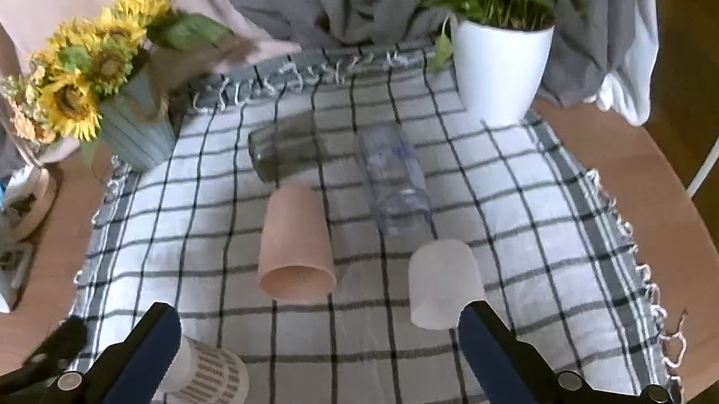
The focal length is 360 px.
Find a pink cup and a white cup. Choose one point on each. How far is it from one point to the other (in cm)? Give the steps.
Pink cup: pixel (295, 260), depth ≈ 31.3 cm
White cup: pixel (445, 281), depth ≈ 27.9 cm
Difference in the image plane ≈ 12.5 cm
Depth difference = 31.3 - 27.9 = 3.4 cm
Total distance = sqrt(difference in the image plane^2 + depth difference^2) = sqrt(12.5^2 + 3.4^2) = 13.0 cm
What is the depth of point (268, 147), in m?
0.461
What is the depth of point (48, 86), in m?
0.333
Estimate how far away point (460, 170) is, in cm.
42.2
